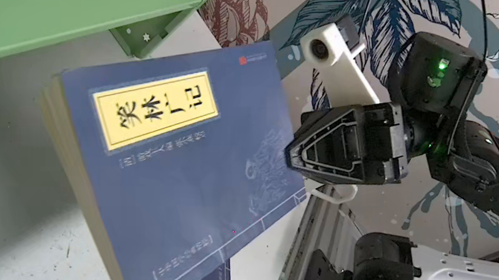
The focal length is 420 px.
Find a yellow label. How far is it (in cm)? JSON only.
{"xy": [150, 108], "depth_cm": 26.3}
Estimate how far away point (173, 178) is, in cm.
26.7
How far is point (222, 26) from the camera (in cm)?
84.2
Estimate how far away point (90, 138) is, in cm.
23.6
